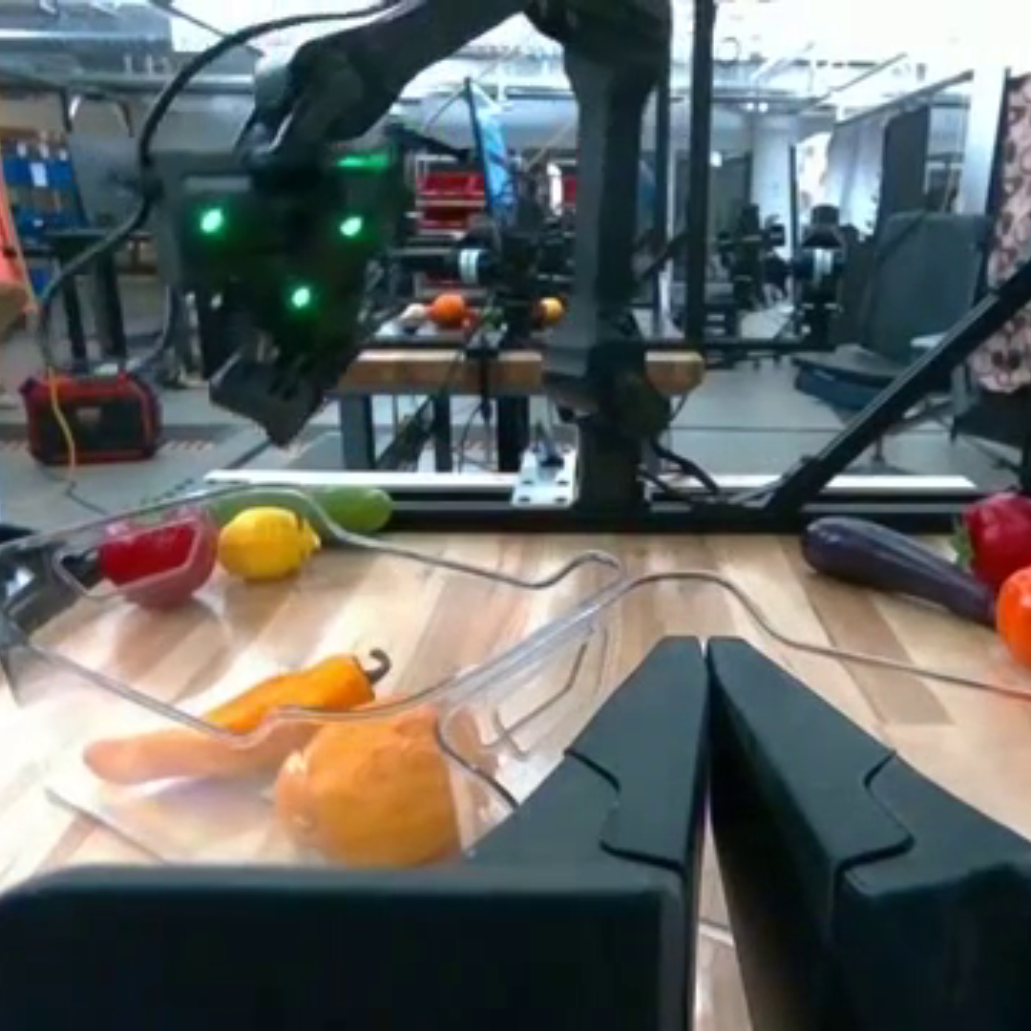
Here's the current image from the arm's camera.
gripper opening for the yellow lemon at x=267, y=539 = 6.6 centimeters
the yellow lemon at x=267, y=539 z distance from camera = 63.2 centimeters
